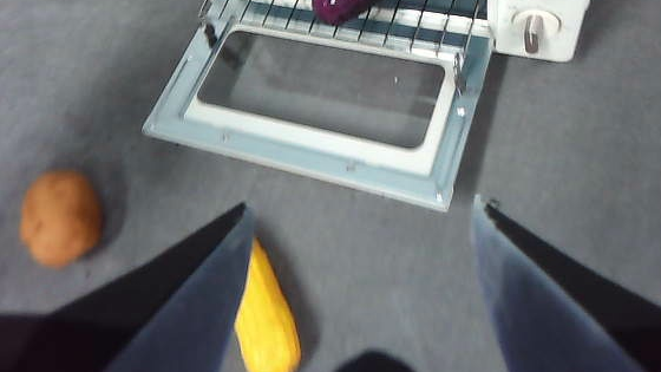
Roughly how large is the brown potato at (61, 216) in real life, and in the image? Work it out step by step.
Physical span ≈ 8.6 cm
Edges: (61, 170), (61, 267)
Span in the image = 267 − 170 = 97 px
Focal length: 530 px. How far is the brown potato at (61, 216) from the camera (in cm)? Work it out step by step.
Distance = focal length × physical span / span in the image = 530 × 8.6 / 97 = 47.0 cm
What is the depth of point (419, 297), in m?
0.42
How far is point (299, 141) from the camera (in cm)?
46.1
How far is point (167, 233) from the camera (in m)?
0.49
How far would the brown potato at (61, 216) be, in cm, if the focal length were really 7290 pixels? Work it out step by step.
Distance = focal length × physical span / span in the image = 7290 × 8.6 / 97 = 646.3 cm
